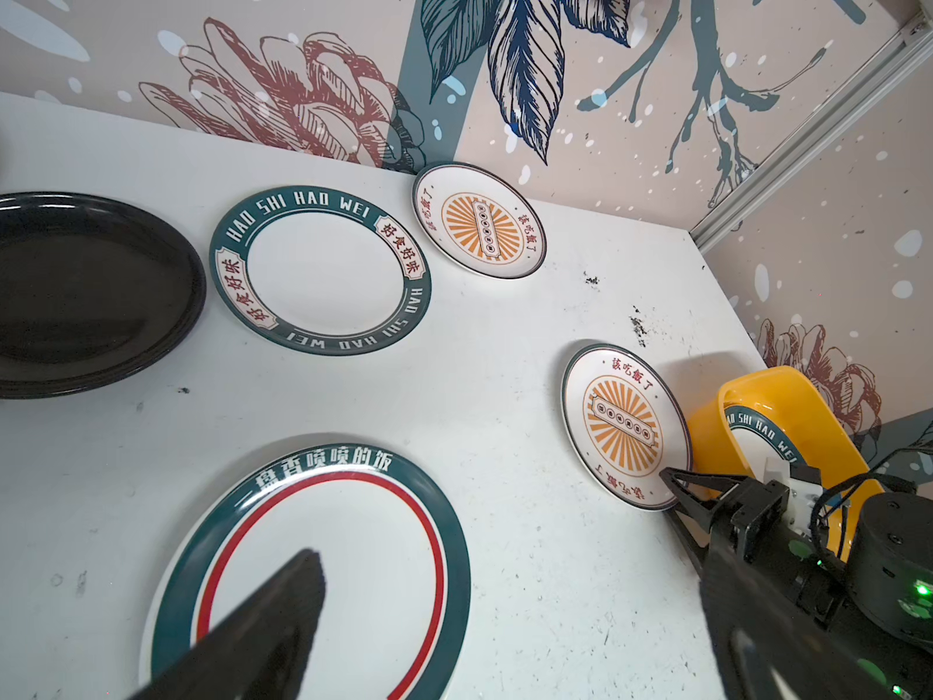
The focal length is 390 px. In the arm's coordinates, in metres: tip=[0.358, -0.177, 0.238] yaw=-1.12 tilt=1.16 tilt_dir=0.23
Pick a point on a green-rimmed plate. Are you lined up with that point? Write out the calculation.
Green-rimmed plate: pixel (344, 499)
Going straight down, the gripper lands at: (350, 626)
Offset right in the image ~ -0.021 m
Offset up in the image ~ 0.070 m
Image right, in the arm's axes = (cos(yaw), sin(yaw)) = (cos(-1.12), sin(-1.12)) = (0.436, -0.900)
Image up, in the arm's axes = (-sin(yaw), cos(yaw)) = (0.900, 0.436)
Move = offset right * image right + offset up * image up = -0.021 * (0.436, -0.900) + 0.070 * (0.900, 0.436) = (0.054, 0.049) m
Target = tip + move = (0.358, -0.177) + (0.054, 0.049) = (0.412, -0.128) m
Length of the move = sqrt(0.054**2 + 0.049**2) = 0.073 m
Lined up (within 0.02 m)? 0.073 >= 0.02, so no
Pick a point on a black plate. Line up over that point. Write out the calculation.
Black plate: pixel (79, 280)
Going straight down, the gripper lands at: (350, 626)
Offset right in the image ~ -0.218 m
Offset up in the image ~ 0.178 m
Image right, in the arm's axes = (cos(yaw), sin(yaw)) = (cos(-1.12), sin(-1.12)) = (0.436, -0.900)
Image up, in the arm's axes = (-sin(yaw), cos(yaw)) = (0.900, 0.436)
Move = offset right * image right + offset up * image up = -0.218 * (0.436, -0.900) + 0.178 * (0.900, 0.436) = (0.065, 0.274) m
Target = tip + move = (0.358, -0.177) + (0.065, 0.274) = (0.423, 0.097) m
Length of the move = sqrt(0.065**2 + 0.274**2) = 0.282 m
Lined up already (within 0.02 m)? 0.282 >= 0.02, so no
